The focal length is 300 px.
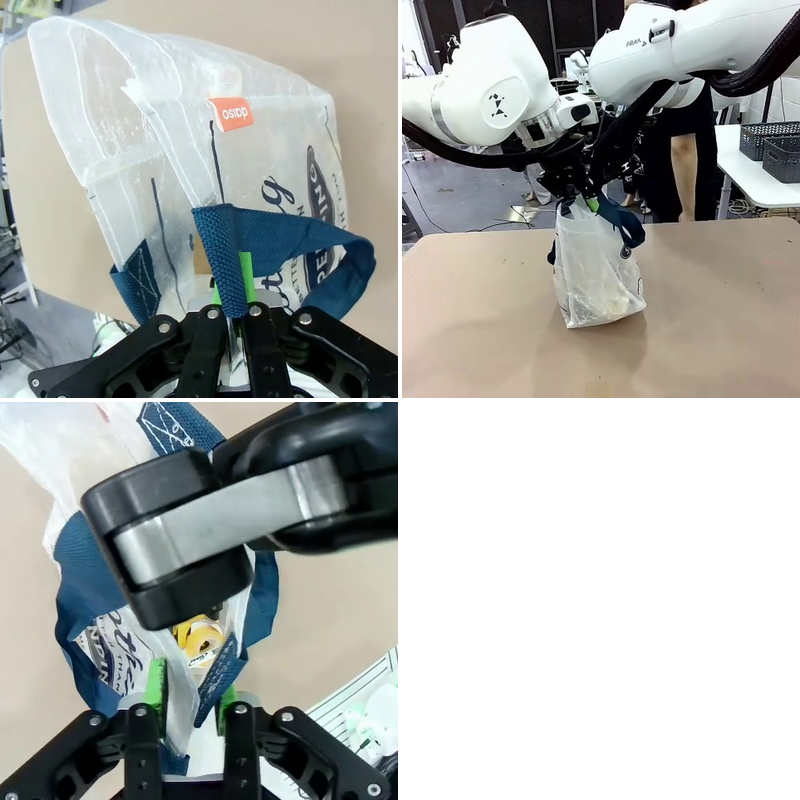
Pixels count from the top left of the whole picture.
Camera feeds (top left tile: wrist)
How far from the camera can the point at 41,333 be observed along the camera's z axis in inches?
86.86

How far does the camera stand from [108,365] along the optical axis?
0.08 metres

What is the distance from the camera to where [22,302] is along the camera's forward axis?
217.9 cm

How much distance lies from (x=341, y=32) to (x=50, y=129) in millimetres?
507

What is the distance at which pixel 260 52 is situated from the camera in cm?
34.4

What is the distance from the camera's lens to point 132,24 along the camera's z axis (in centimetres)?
39.6

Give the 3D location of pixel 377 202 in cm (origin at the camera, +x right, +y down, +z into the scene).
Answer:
(22.8, 0.4, 33.6)

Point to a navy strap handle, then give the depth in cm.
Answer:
[225, 249], 10.5 cm

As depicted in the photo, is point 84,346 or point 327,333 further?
point 84,346

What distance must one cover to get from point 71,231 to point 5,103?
1.095ft

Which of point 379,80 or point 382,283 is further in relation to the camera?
point 382,283

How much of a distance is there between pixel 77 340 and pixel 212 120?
238.3 cm

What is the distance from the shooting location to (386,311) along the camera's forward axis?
1.186 feet

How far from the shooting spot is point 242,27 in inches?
13.51

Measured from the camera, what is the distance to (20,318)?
2303mm

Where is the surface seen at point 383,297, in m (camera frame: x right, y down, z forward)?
(0.266, 0.141, 0.359)

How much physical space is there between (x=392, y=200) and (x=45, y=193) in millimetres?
605

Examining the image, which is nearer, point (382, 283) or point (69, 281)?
point (382, 283)
